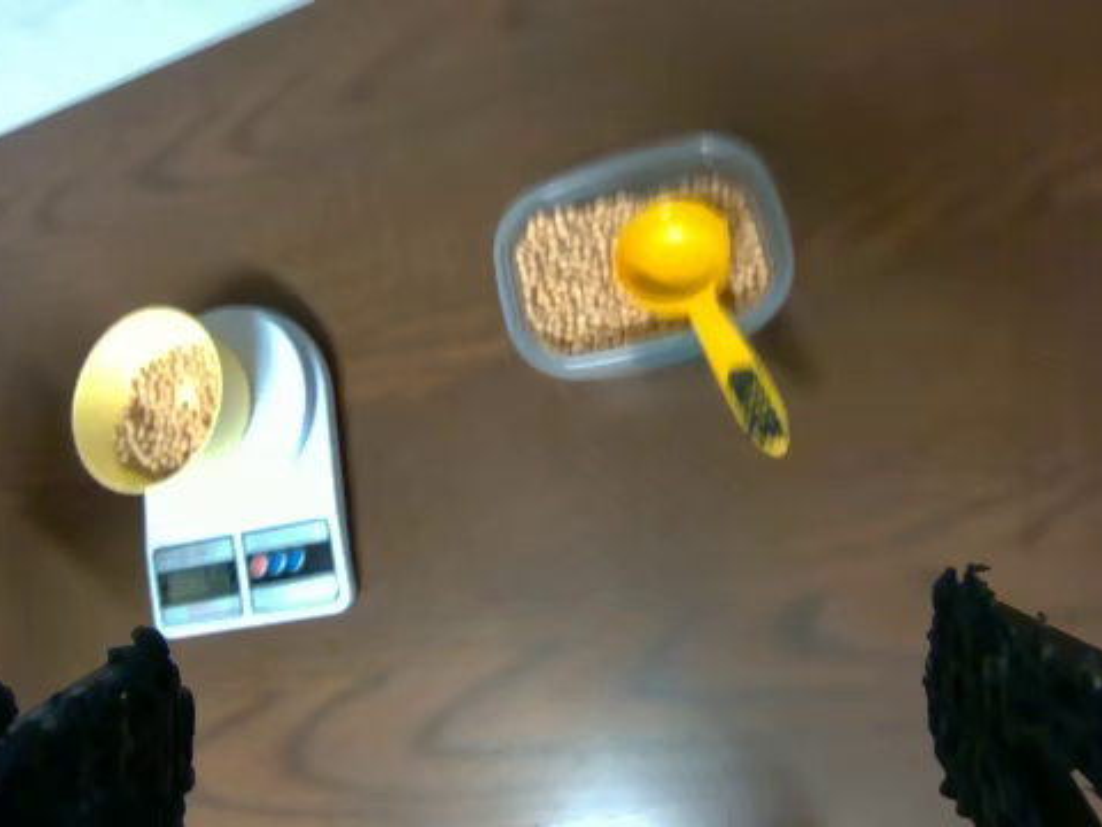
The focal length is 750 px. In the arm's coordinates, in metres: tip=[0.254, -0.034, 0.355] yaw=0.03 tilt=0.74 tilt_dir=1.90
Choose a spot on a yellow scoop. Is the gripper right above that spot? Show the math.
Yellow scoop: at (676, 237)
Going straight down, the gripper lands at: (689, 632)
Gap right in the image ≈ 0.007 m
Gap up in the image ≈ 0.213 m
Image right, in the arm's axes = (cos(yaw), sin(yaw)) = (cos(0.03), sin(0.03)) = (1.000, 0.030)
Image up, in the arm's axes = (-sin(yaw), cos(yaw)) = (-0.030, 1.000)
Move = gap right × image right + gap up × image up = 0.007 × (1.000, 0.030) + 0.213 × (-0.030, 1.000) = (0.001, 0.213) m
Goal = tip + move = (0.254, -0.034) + (0.001, 0.213) = (0.255, 0.179) m
Distance to move = √(0.001² + 0.213²) = 0.213 m
Lined up (within 0.02 m)? 0.213 ≥ 0.02, so no
